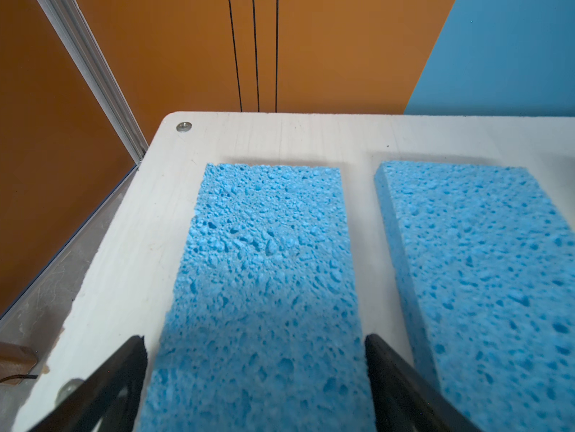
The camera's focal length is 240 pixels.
The surface at (212, 394) and the surface at (297, 371) are three centimetres apart.
The Euclidean distance from the surface at (464, 121) to the surface at (65, 126) measures sixty-seven centimetres.
The surface at (275, 189) lies at roughly thirteen centimetres from the camera.
Relative to the camera, the surface at (363, 359) sits at a depth of nine centimetres.
Looking at the surface at (297, 371) and the surface at (342, 22), the camera sits closer to the surface at (297, 371).
The surface at (212, 394) is at a depth of eight centimetres.
The camera sees the surface at (65, 126) at a depth of forty-six centimetres.
The distance from the camera to the surface at (464, 121) is nineteen centimetres.
